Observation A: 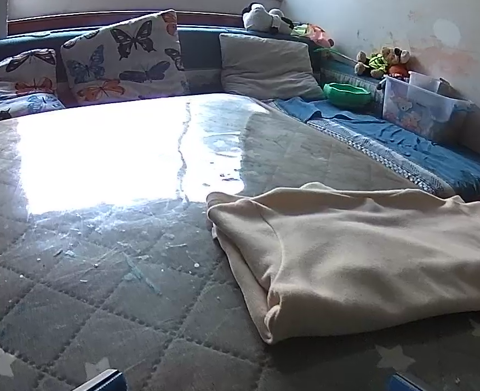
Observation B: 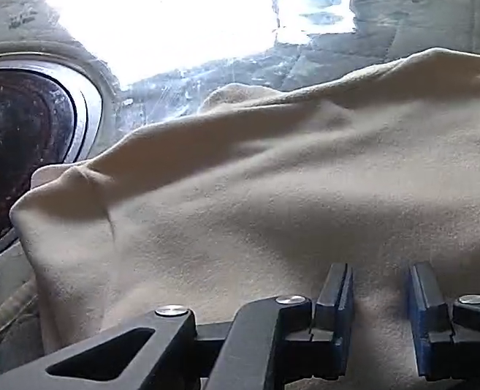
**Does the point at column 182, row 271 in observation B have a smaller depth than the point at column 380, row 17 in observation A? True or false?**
true

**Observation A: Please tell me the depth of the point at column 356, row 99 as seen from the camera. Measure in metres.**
approx. 2.15 m

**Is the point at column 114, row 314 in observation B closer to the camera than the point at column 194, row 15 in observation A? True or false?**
true

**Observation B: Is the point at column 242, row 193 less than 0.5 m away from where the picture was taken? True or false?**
true

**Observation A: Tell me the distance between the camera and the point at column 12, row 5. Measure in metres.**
approx. 2.15 m

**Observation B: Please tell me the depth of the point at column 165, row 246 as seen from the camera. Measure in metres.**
approx. 0.19 m

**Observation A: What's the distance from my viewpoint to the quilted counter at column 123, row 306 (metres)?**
approx. 0.23 m

